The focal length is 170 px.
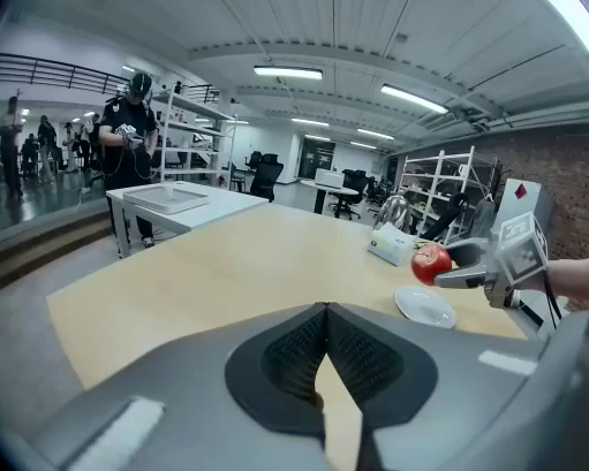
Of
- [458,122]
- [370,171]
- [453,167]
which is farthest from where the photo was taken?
[370,171]

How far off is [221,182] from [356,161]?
382.0 centimetres

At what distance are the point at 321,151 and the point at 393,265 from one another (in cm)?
512.0

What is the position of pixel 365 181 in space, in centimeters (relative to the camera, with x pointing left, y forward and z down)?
(-164.9, 368.0, -126.3)

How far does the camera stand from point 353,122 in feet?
13.777

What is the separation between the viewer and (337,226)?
2.650ft

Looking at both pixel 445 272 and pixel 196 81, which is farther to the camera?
pixel 196 81

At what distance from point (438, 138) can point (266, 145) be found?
16.600 feet

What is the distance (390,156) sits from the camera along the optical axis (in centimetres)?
409.8

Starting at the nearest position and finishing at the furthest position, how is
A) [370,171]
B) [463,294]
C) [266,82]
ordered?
[463,294] → [266,82] → [370,171]

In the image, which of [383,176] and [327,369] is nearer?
[327,369]

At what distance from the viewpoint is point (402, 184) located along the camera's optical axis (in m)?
4.087

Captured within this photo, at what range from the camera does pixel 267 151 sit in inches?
205.29

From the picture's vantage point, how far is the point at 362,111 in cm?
344.2

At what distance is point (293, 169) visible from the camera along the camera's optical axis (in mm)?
5271

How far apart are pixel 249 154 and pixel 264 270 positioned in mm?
5853

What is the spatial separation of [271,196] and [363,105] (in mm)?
3231

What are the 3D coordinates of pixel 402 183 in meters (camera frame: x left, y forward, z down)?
(-2.974, 4.073, -1.419)

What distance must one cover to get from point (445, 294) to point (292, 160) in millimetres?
5430

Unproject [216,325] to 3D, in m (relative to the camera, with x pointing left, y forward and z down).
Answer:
(0.128, 0.261, 0.145)

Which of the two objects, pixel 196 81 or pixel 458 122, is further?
pixel 196 81

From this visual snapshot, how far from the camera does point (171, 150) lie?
2.259 m

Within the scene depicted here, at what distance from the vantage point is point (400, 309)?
31.3cm
